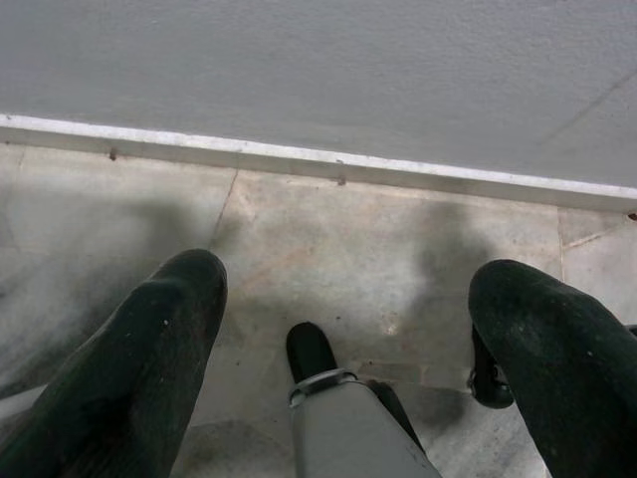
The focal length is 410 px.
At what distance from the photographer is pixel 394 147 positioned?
1.713 ft

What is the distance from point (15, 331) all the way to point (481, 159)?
0.741 metres

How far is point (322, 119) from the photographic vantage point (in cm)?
45.6

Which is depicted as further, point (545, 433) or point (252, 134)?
point (252, 134)

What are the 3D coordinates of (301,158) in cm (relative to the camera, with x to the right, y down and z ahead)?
(-2.7, -10.9, 57.0)

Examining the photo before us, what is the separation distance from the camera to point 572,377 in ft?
0.217

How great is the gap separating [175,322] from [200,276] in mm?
18

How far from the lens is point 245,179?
657 millimetres

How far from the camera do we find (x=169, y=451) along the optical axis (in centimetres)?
7.0

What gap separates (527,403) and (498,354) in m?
0.012

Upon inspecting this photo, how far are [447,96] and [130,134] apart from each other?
0.430 metres

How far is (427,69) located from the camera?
13.15 inches

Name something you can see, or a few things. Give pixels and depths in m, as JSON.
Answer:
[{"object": "stone floor", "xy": [329, 240], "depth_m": 0.653}]

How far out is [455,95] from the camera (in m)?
0.370

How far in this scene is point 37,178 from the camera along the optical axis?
25.49 inches

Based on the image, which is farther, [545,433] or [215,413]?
[215,413]

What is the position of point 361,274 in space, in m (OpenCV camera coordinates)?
(0.067, 0.062, 0.650)

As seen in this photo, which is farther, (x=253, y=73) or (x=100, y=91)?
(x=100, y=91)
